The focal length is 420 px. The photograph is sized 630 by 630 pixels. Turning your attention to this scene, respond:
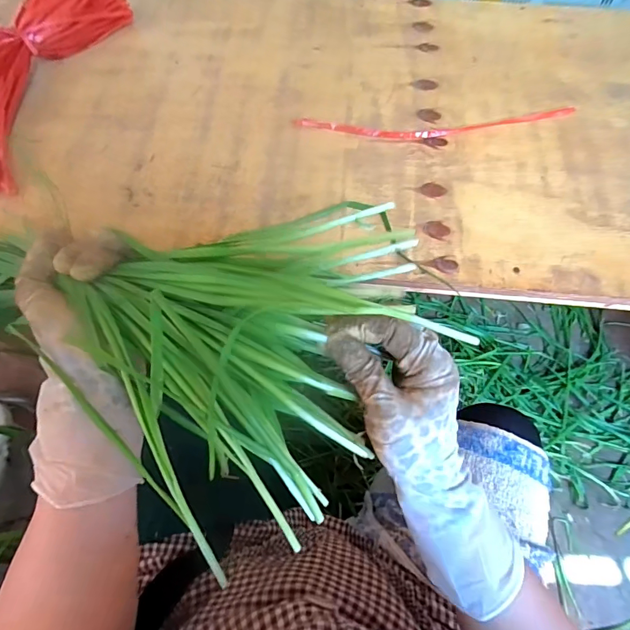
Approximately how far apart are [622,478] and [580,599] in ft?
0.866

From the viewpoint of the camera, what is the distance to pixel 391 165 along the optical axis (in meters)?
0.458

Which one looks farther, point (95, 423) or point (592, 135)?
point (592, 135)

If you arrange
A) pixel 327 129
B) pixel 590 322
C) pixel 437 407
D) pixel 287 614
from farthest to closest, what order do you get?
1. pixel 590 322
2. pixel 327 129
3. pixel 287 614
4. pixel 437 407

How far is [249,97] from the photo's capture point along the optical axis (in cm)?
49.6

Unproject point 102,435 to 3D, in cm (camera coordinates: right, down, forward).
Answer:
(-13.4, 7.6, 26.6)

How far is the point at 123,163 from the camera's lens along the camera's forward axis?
1.471 ft

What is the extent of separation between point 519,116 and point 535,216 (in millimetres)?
144

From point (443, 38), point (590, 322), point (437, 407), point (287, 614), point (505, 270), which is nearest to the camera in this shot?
point (437, 407)

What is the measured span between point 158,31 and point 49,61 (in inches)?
5.35

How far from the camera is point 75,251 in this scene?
288 mm

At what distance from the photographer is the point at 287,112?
0.486 meters

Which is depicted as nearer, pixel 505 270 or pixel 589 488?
pixel 505 270

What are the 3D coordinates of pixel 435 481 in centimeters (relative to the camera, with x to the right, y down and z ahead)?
(7.3, 10.1, 25.6)

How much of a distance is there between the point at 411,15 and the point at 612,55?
10.42 inches

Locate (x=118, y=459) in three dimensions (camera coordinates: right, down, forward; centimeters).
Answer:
(-12.7, 9.3, 27.4)

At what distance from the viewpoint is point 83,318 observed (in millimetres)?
274

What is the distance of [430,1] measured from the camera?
22.83 inches

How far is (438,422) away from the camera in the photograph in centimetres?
25.0

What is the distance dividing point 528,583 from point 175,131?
51.5 centimetres

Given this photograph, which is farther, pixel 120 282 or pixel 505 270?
pixel 505 270

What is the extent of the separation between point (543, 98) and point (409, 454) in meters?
0.480

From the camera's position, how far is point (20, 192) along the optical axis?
429 mm
